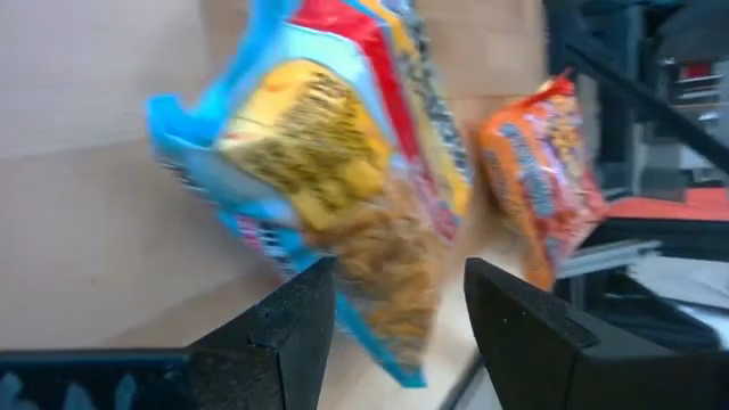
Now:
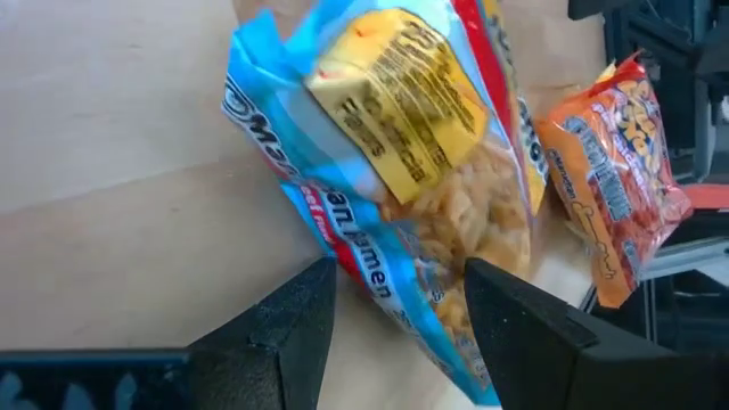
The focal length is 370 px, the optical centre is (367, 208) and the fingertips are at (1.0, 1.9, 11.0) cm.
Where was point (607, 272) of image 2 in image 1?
[534, 264]
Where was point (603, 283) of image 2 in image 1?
[531, 274]
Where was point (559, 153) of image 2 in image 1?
[496, 154]
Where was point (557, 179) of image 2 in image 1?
[493, 178]
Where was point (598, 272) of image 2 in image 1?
[527, 265]
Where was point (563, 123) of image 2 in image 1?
[499, 128]
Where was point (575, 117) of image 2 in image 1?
[510, 124]
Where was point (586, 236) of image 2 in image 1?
[517, 231]
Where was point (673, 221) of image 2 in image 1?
[592, 221]
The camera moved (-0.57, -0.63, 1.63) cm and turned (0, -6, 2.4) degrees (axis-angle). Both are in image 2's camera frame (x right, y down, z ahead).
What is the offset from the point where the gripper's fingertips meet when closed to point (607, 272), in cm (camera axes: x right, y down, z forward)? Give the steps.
Same point in image 1: (534, 264)
Lens distortion: small, but the point shifts too little to triangulate reliably
Estimated depth ~ 24.2 cm
Right of the camera ~ 15.9 cm
Down from the camera ~ 4.2 cm
From the fingertips = (right, down, depth) - fingertips = (15.9, 4.2, 24.2) - (1.0, 1.9, 11.0) = (14.9, 2.3, 13.2) cm
Would closing now pinch that exact spot? no
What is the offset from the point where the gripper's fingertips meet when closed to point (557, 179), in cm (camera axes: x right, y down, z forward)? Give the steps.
Same point in image 1: (493, 178)
Lens distortion: small
Without the rotation = (493, 178) rotated by (0, 6, -2.4) degrees = (537, 170)
Shift in x = 537 - 557 = -20 px
Pixels from centre = 537 - 367 = 170 px
Depth = (focal length * move right - pixels from centre * move ahead) / shift = (370 * (-0.57) - 170 * 1.63) / (-20) = (-210.9 - 277.1) / (-20) = -488 / (-20) = 24.4 cm
Right of the camera = (x - centre x) * depth / focal length = (557 - 367) * 24.4 / 370 = 12.5 cm
Down from the camera = (y - centre y) * depth / focal length = (179 - 208) * 24.4 / 370 = -1.9 cm
From the fingertips = (right, down, depth) - fingertips = (12.5, -1.9, 24.4) - (1.0, 1.9, 11.0) = (11.5, -3.8, 13.4) cm
Would closing now pinch that exact spot? no
